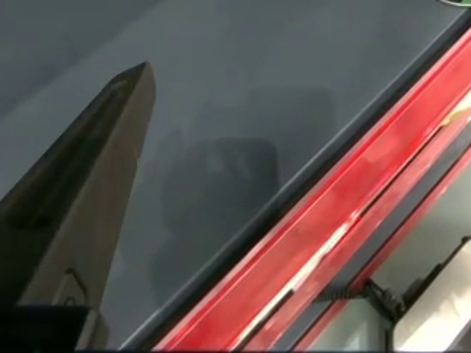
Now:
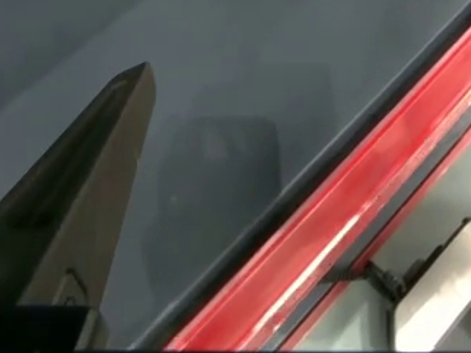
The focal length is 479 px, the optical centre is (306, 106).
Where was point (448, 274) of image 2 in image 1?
[447, 294]
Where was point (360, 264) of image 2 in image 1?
[359, 283]
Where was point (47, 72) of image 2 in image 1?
[56, 76]
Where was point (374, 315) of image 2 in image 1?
[372, 335]
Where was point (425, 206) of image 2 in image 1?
[424, 225]
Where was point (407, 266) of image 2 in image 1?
[406, 285]
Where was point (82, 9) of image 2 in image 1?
[91, 18]
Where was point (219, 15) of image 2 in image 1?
[221, 25]
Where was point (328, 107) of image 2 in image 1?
[324, 112]
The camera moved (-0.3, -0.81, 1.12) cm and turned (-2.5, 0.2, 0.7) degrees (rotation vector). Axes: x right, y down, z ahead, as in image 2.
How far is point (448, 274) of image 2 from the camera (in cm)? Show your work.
In image 1: (447, 294)
Lens distortion: small
Corrected for the turn = (447, 294) rotated by (2.5, -0.2, -0.7) degrees = (445, 268)
Parallax in y = 268 - 274 = -6 px, too small to triangulate
Estimated depth ≈ 91.2 cm
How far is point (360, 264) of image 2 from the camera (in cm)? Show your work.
In image 1: (359, 283)
Lens distortion: small
Corrected for the turn = (359, 283) rotated by (2.5, -0.2, -0.7) degrees = (359, 259)
Parallax in y = 259 - 264 = -5 px, too small to triangulate
Estimated depth ≈ 105.8 cm
